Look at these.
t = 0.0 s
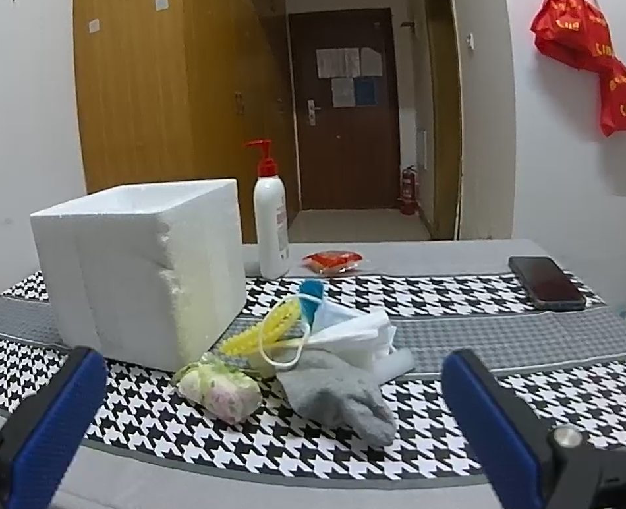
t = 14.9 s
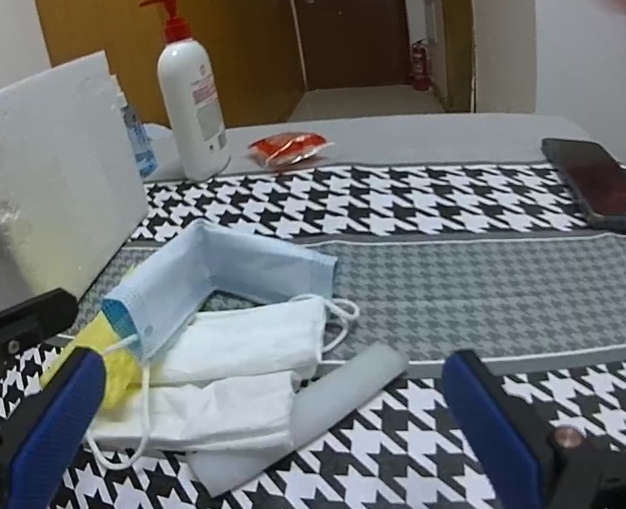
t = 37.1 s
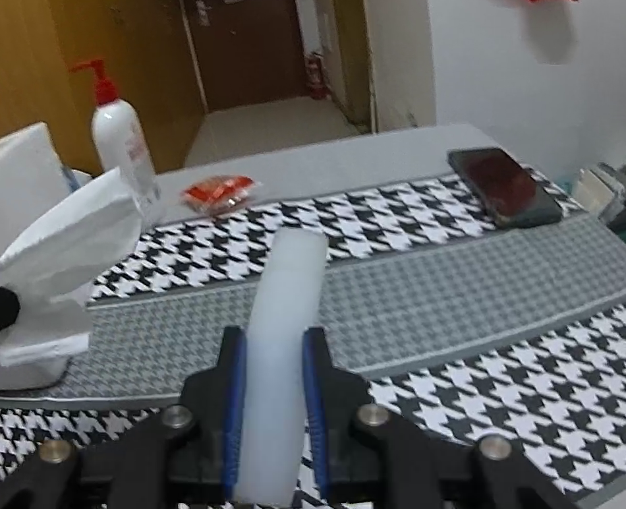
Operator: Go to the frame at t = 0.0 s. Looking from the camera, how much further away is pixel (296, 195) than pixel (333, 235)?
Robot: approximately 2ft
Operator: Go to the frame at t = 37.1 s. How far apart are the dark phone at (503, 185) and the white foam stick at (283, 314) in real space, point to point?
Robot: approximately 1ft
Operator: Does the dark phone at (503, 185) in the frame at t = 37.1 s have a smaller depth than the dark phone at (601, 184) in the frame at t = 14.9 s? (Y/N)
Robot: N
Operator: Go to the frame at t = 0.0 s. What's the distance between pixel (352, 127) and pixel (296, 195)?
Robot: approximately 3ft
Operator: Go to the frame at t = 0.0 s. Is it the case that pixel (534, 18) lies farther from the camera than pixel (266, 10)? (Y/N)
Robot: N
